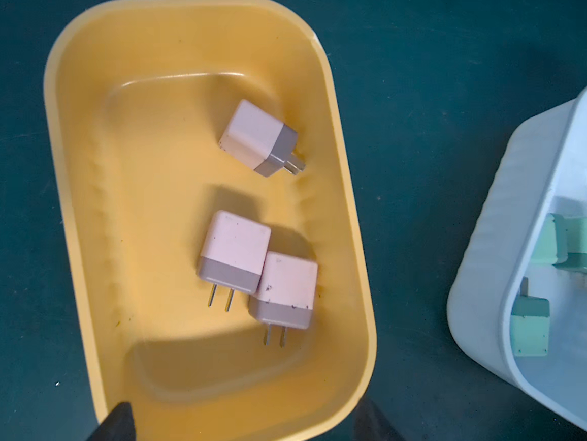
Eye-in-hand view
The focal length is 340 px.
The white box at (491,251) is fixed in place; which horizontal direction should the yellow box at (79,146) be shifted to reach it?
Right.
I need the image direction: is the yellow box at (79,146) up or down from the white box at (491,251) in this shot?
Up.
